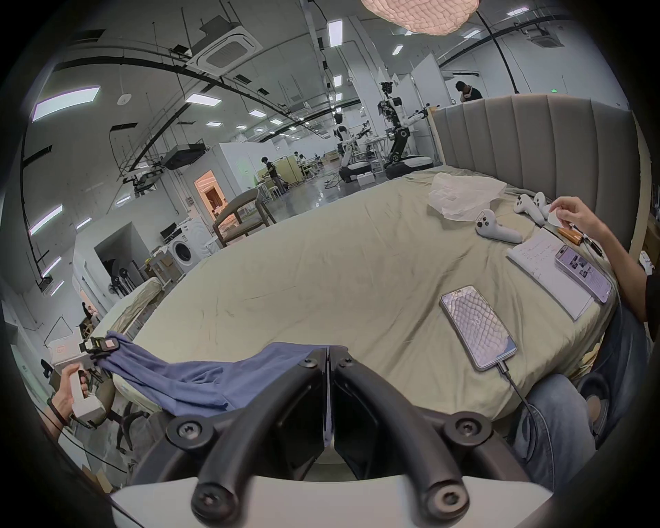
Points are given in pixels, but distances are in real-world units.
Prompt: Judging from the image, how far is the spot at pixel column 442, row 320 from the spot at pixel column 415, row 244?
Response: 24.6cm

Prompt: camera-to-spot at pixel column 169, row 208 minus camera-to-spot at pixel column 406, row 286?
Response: 580.6cm

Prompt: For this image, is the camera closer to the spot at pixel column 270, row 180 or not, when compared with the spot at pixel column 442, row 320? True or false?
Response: false

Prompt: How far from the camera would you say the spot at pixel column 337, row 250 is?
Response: 60.2cm

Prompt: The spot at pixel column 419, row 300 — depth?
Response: 33.0cm

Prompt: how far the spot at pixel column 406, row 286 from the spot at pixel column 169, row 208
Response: 933.3cm

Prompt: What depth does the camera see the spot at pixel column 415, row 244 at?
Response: 47.4cm

